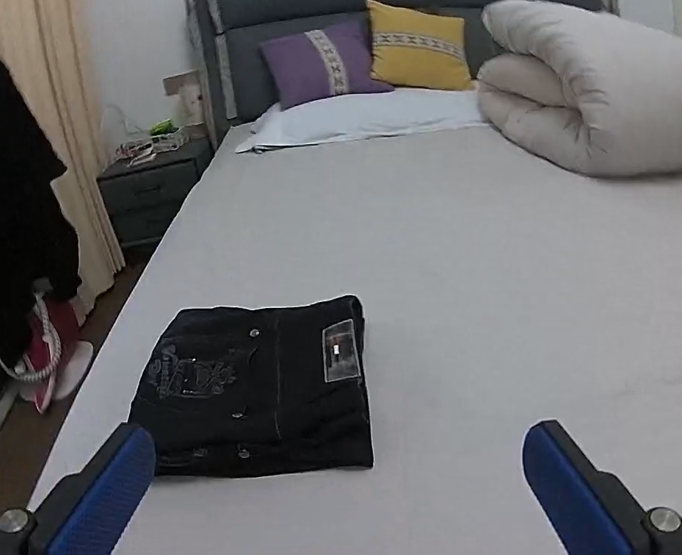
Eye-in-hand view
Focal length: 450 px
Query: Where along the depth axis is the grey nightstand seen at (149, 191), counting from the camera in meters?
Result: About 1.91m.
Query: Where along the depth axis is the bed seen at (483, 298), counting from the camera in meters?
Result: Close to 0.59m.
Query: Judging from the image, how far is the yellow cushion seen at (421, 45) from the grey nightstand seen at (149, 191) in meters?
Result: It's about 1.31m.
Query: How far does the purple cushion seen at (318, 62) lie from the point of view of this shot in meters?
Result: 1.66m.
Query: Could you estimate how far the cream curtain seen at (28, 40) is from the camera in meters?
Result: 1.26m from the camera.
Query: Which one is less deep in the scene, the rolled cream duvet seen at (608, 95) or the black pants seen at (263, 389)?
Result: Pretty sure it's the black pants.
